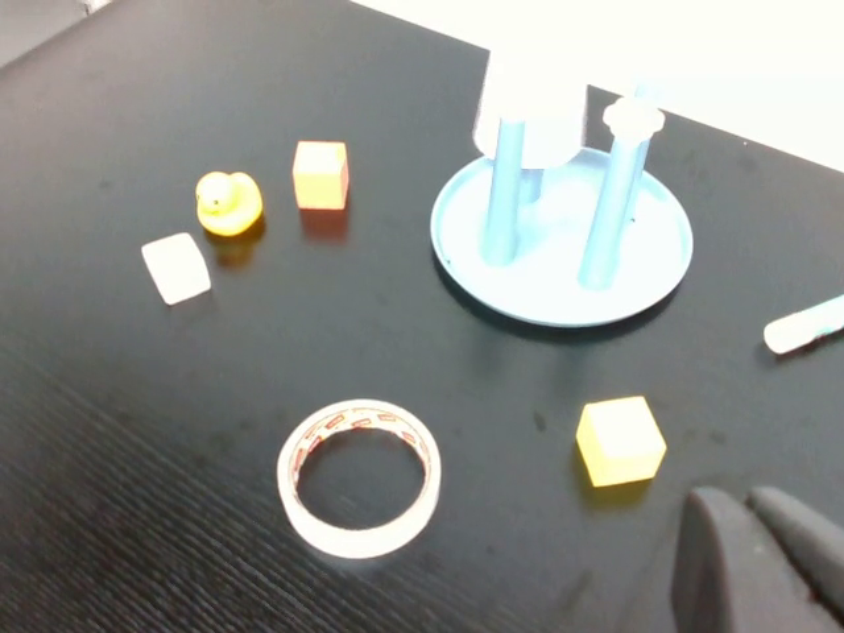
The straight-line distance between the yellow cube at (x=619, y=442) and the cup at (x=534, y=104) is 0.22 m.
The distance between the lens and the cup is 0.51 m.
A gripper closing on the yellow cube needs an opening of about 0.05 m.
Measured from the camera, the stand is 0.57 m away.
